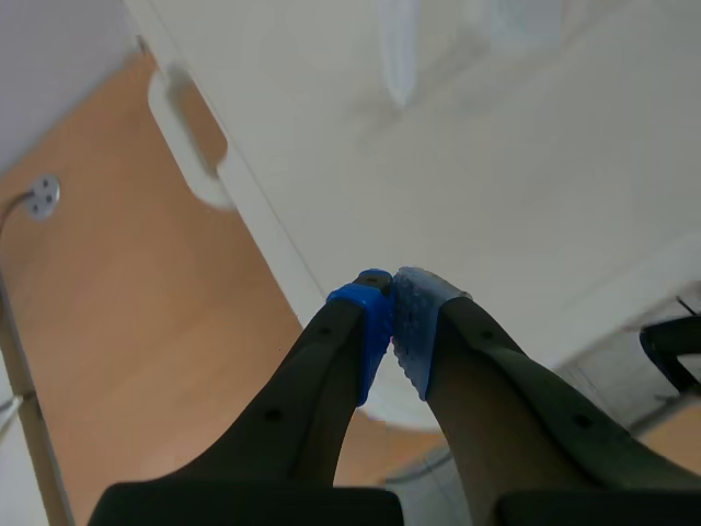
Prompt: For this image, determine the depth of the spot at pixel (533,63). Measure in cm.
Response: 24.1 centimetres

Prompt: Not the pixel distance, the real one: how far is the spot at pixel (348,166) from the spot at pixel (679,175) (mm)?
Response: 173 millimetres

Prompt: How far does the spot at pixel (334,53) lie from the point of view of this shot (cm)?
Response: 28.4 centimetres

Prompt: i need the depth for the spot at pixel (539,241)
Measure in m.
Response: 0.223 metres

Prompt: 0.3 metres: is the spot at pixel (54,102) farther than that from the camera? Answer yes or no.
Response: yes

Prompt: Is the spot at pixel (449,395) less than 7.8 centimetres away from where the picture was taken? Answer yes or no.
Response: no

